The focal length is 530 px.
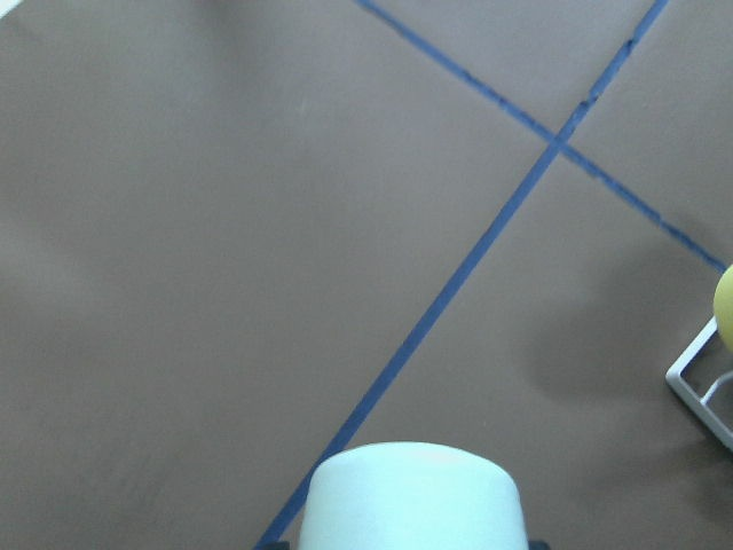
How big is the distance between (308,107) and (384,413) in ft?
0.793

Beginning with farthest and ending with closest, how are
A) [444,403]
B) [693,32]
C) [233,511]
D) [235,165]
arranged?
[693,32]
[235,165]
[444,403]
[233,511]

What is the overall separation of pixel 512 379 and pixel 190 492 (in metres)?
0.230

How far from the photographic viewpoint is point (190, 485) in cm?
34.2

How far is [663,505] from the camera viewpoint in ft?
1.208

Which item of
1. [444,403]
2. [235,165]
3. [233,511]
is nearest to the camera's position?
[233,511]

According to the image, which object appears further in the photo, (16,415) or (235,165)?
(235,165)

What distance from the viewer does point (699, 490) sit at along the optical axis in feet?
1.225

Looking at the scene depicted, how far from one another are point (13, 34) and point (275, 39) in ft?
0.660

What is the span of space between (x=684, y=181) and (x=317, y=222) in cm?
30.5

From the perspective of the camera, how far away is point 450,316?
0.389 meters

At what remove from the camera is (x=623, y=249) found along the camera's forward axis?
41.8cm

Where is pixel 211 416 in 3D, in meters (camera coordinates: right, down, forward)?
(-0.104, 0.092, 0.355)

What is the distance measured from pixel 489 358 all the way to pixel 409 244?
4.00 inches

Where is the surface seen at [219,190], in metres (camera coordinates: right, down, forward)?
(-0.110, -0.065, 0.396)

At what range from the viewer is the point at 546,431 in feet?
1.228

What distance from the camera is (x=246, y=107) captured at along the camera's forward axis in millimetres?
416

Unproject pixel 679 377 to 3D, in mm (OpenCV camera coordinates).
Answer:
(228, 73, 388)

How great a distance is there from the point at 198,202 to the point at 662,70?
411mm

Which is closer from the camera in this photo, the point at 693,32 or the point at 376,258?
the point at 376,258

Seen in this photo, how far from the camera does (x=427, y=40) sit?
44.9cm

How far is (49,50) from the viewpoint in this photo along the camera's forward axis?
410 mm
